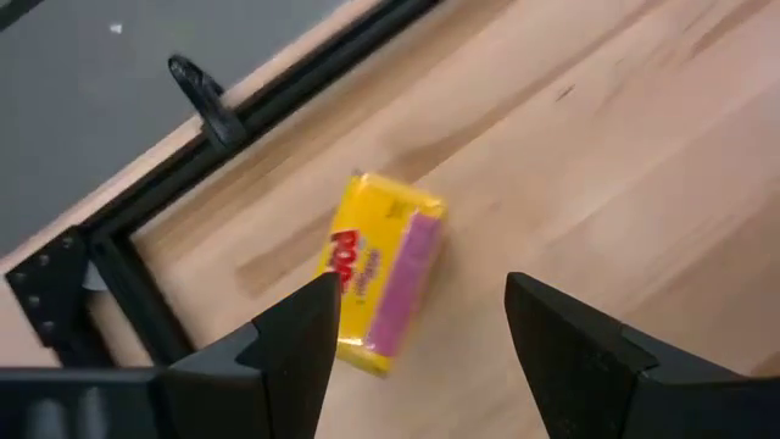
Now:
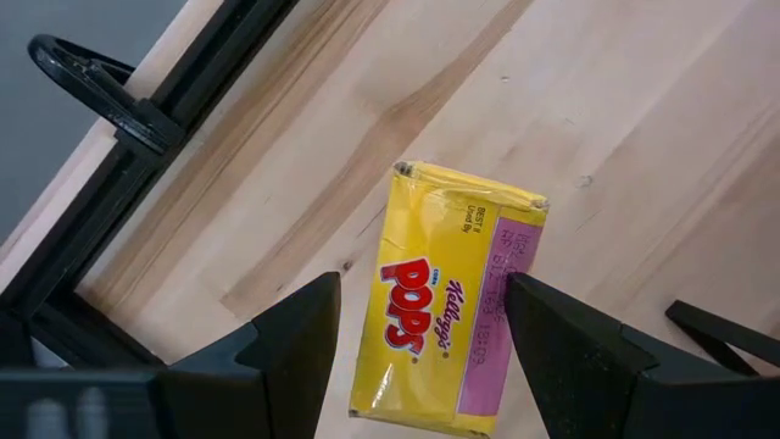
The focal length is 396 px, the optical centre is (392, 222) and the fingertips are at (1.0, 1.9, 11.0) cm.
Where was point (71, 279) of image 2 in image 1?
[130, 227]
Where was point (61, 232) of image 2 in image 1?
[136, 189]
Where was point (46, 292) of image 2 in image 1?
[111, 230]
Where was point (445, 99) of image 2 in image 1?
[447, 156]
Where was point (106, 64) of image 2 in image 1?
[212, 81]
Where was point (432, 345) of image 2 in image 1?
[351, 292]
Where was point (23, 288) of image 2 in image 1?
[96, 222]
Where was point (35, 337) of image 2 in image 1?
[92, 260]
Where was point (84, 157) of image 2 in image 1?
[177, 137]
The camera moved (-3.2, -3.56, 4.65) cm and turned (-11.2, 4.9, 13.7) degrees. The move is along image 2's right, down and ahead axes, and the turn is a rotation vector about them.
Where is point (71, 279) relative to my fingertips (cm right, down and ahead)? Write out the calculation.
In image 1: (130, 227)
Lens distortion: small
Corrected for the turn = (130, 227) rotated by (11.2, -4.9, -13.7) degrees = (78, 218)
Disparity in y = 218 - 279 = -61 px
Pixels from centre = 218 - 222 = -4 px
Depth = (focal length · move down - pixels from centre · move ahead) / disparity = (396 · (-3.56) - (-4) · 4.65) / (-61) = (-1409.76 - (-18.6)) / (-61) = -1391.16 / (-61) = 22.8 cm
Right of the camera ≈ -18.8 cm
Down from the camera ≈ 3.3 cm
Offset = (right, down, depth) - fingertips = (-18.8, 3.3, 22.8) - (1.0, 1.9, 11.0) = (-19.8, 1.4, 11.8) cm
Would the fingertips close on that exact spot? no
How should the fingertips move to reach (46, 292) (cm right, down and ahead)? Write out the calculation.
In image 1: (111, 230)
Lens distortion: small
Corrected for the turn = (111, 230) rotated by (11.2, -4.9, -13.7) degrees = (59, 226)
Disparity in y = 226 - 292 = -66 px
Pixels from centre = 226 - 222 = 4 px
Depth = (focal length · move down - pixels from centre · move ahead) / disparity = (396 · (-3.56) - 4 · 4.65) / (-66) = (-1409.76 - 18.6) / (-66) = -1428.36 / (-66) = 21.6 cm
Right of the camera ≈ -19.1 cm
Down from the camera ≈ 3.9 cm
Offset = (right, down, depth) - fingertips = (-19.1, 3.9, 21.6) - (1.0, 1.9, 11.0) = (-20.1, 2.0, 10.6) cm
Would the fingertips close on that exact spot? no
